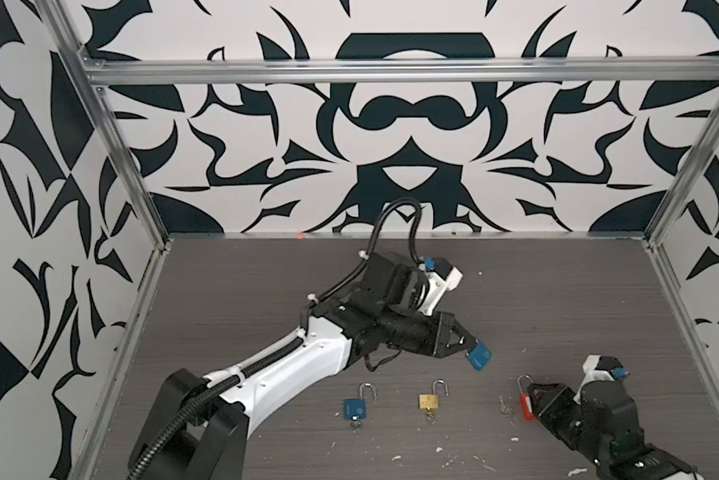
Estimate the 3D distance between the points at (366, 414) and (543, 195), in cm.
65.8
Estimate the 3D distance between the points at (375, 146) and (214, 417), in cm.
77.5
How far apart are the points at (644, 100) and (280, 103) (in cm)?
71.6
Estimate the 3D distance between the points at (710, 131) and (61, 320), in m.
1.281
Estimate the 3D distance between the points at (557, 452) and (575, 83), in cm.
68.6
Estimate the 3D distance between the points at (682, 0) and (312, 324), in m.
0.831
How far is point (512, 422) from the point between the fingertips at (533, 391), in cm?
9.5
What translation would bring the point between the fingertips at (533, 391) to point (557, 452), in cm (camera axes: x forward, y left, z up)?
3.0, -5.2, -11.3
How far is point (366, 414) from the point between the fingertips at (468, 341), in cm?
25.2
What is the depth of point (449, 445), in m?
0.923
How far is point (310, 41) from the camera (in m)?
0.926
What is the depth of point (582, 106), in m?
1.032
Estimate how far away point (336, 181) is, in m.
1.170
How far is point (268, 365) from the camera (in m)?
0.540
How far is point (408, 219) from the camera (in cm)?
126.3
